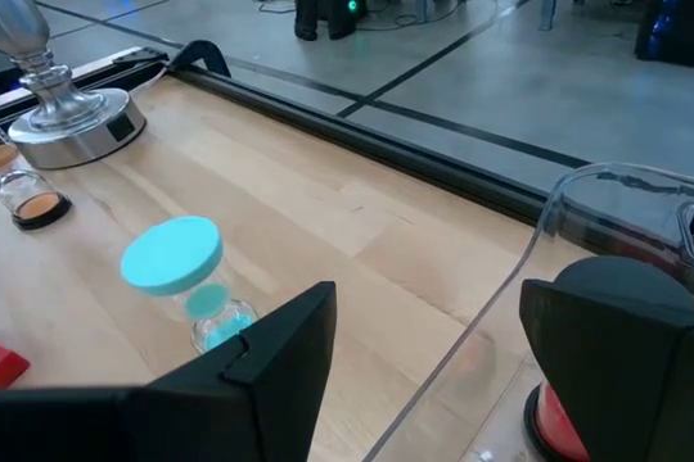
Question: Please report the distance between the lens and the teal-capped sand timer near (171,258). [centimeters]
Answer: 18.6 centimeters

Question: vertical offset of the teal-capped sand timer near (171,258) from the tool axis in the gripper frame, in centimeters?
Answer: down: 2.2 centimeters

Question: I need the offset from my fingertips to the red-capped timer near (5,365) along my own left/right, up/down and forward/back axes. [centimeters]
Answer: left: 25.2 centimeters / down: 11.4 centimeters / forward: 11.6 centimeters

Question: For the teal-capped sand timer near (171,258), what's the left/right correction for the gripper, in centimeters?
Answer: left: 11.0 centimeters

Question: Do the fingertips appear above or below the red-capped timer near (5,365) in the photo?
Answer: above

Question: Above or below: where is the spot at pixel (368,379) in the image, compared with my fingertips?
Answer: below

